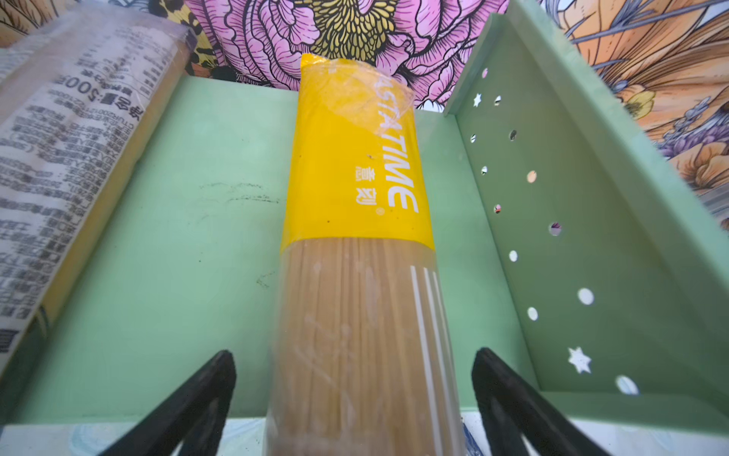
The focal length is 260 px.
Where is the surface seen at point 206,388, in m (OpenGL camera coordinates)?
(-0.045, -0.048, -0.077)

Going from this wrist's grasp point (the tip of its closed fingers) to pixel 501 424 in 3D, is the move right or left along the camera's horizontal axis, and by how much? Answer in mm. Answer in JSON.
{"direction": "right", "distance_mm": 47}

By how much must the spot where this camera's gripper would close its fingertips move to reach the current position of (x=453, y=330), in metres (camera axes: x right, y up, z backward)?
(0.051, -0.002, -0.036)

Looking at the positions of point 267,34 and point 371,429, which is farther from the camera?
point 267,34

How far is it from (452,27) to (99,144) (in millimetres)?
290

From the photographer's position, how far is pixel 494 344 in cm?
13.0

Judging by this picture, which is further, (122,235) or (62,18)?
(62,18)

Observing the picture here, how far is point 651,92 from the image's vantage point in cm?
31.2

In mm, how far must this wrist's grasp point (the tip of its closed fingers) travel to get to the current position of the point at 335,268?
35

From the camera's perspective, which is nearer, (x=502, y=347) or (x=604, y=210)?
(x=604, y=210)

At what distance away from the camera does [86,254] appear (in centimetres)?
11.4

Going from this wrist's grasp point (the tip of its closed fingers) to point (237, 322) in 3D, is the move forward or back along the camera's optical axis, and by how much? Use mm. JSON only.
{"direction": "forward", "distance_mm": 22}

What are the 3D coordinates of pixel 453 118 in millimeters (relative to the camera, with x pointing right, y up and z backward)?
(85, 81, -220)

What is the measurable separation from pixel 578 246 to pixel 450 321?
6.4cm

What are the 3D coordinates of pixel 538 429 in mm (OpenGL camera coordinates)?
(46, -50, -64)

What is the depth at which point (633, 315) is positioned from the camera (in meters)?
0.088

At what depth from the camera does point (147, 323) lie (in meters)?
0.110

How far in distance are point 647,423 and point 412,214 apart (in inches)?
3.65

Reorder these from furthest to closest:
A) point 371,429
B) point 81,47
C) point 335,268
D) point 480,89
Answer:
point 480,89, point 81,47, point 335,268, point 371,429

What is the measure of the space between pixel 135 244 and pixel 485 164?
210 millimetres

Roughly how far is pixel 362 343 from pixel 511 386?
0.148 feet

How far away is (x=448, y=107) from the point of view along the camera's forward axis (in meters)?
0.218

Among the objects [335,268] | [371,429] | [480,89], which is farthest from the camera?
[480,89]

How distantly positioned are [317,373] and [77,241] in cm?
11.6

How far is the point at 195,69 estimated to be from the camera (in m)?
0.281

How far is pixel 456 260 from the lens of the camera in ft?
0.498

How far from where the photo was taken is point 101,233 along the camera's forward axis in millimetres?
125
